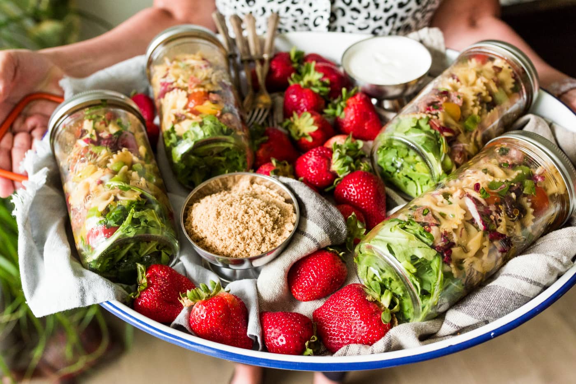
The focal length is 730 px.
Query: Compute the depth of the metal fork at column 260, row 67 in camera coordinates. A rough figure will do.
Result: about 71 cm
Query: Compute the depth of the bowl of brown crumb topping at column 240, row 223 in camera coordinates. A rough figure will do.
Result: about 55 cm
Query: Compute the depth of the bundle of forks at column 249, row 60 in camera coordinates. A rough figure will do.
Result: about 72 cm
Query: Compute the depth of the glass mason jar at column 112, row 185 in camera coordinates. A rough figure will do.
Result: about 54 cm
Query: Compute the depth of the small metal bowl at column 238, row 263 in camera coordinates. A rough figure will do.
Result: about 54 cm
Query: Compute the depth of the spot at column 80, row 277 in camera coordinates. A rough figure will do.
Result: about 53 cm
